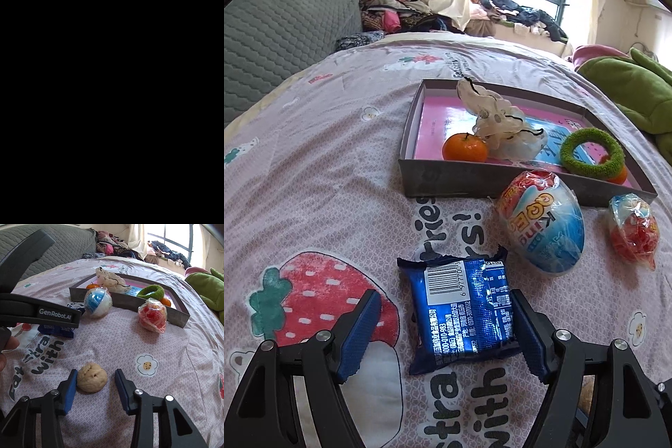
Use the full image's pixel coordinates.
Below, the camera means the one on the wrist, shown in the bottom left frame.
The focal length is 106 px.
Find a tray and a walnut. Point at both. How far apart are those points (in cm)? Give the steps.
Tray: at (173, 318), depth ≈ 18.6 cm
Walnut: at (92, 377), depth ≈ 10.2 cm
Gap in the image plane ≈ 19.6 cm
Depth gap = 18.6 − 10.2 = 8.4 cm
Straight-line distance = √(gap in the image plane² + depth gap²) = √(19.6² + 8.4²) = 21.3 cm
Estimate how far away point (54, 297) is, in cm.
26.6
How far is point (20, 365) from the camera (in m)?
0.13
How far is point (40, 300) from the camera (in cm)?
6.8
